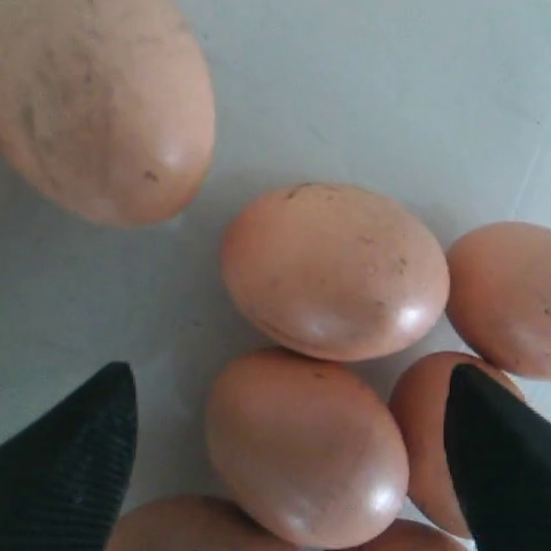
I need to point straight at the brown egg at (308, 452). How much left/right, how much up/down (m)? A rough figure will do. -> right: 0.00m / down: 0.01m
